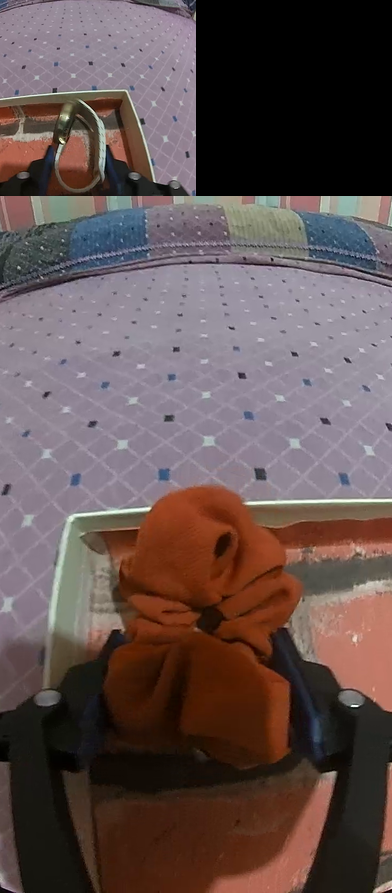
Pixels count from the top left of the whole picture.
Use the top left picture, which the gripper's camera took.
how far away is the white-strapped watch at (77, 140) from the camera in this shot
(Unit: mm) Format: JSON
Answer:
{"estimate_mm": 140}
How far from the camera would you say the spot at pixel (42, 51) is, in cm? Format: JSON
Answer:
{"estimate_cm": 23.2}
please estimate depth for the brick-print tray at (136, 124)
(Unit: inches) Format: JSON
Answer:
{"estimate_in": 5.0}
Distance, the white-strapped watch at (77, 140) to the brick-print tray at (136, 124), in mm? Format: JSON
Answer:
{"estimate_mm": 62}
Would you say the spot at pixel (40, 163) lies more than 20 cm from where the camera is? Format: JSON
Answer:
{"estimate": false}
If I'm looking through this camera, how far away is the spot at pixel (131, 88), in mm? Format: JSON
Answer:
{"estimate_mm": 196}
